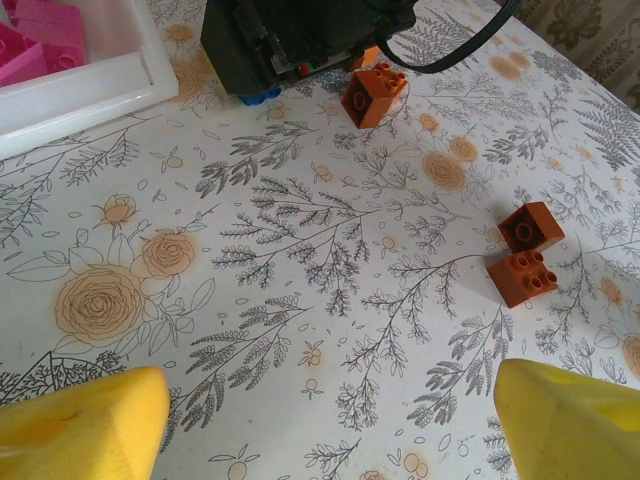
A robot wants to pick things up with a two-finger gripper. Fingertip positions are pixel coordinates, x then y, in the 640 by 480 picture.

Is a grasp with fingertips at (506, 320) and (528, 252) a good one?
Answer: No

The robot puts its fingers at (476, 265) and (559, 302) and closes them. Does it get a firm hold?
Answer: Yes

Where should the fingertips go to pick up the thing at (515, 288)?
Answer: [[477, 262], [557, 303]]

